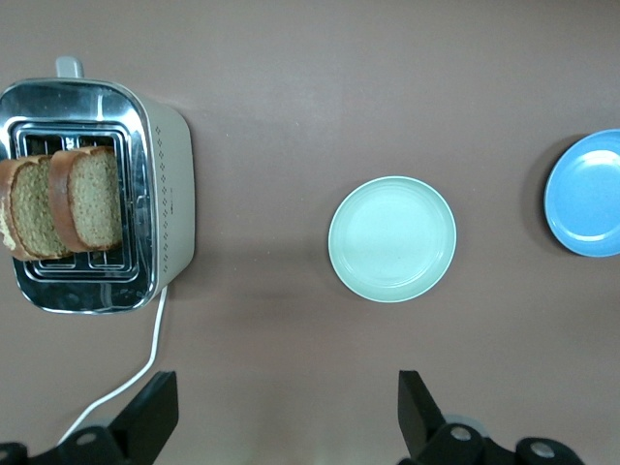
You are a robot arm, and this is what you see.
Measured only along the gripper's pointing direction, how far away from the fingertips is the toaster at x=68, y=111, in mm?
=> Something like 217 mm.
Is the bread slice at x=84, y=198 still farther away than 400 mm along the line the tool tip is pointing?
=> No.
Is the toaster at x=68, y=111 left or right of the robot hand?
=> For the toaster at x=68, y=111, it's left.
